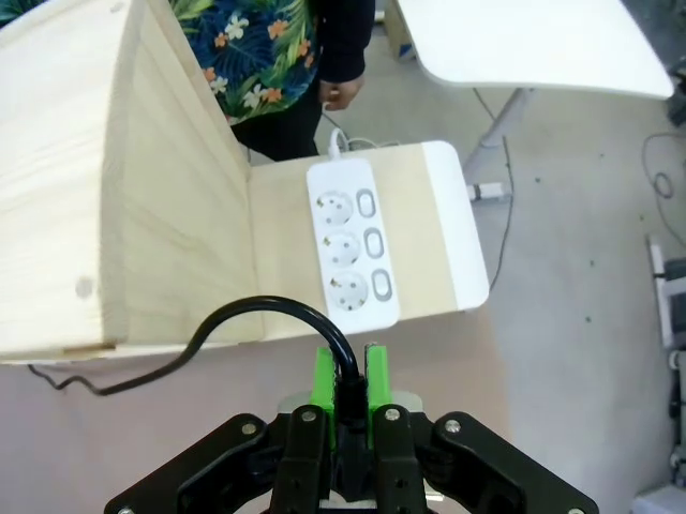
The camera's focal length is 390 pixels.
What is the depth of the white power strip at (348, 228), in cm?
39.7
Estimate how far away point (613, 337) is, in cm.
132.5
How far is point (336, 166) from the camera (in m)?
0.39
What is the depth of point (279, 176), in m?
0.44
